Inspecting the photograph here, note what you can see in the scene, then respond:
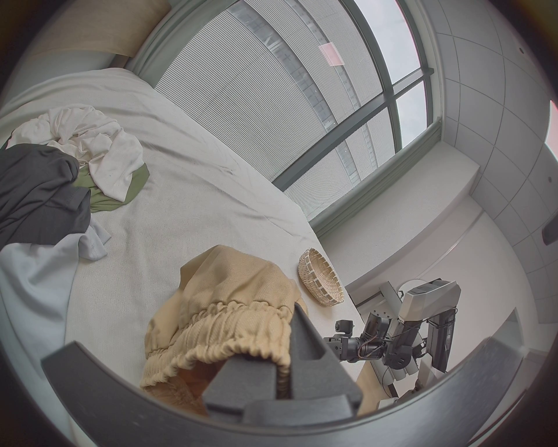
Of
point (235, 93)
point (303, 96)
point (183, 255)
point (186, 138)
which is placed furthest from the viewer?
point (303, 96)

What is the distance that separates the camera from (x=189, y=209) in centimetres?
34.1

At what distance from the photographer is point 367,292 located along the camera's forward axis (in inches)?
78.94

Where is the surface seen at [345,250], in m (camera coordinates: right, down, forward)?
(0.902, 0.359, 1.891)

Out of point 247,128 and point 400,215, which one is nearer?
point 247,128

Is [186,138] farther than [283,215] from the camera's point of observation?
No

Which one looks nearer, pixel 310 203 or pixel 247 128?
pixel 247 128

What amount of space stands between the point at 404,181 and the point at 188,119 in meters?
2.526

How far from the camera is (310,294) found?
53.4 cm

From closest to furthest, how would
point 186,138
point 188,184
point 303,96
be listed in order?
point 188,184, point 186,138, point 303,96

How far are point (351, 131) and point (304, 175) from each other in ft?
2.090

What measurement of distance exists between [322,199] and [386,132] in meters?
1.139

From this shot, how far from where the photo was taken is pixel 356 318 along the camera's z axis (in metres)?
0.779

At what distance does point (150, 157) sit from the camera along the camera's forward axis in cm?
31.0

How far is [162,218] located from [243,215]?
0.962ft

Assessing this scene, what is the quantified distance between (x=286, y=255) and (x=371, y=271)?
168.2 centimetres

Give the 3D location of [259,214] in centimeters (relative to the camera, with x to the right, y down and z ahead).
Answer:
(-7.9, -4.1, 65.5)

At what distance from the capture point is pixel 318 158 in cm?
135.1

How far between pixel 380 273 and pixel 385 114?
2171mm

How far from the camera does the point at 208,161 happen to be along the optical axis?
0.580 metres

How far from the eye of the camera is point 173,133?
18.31 inches

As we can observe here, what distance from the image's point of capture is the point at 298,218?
1.253 metres

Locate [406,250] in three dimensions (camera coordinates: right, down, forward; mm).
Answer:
(1828, 386, 1712)
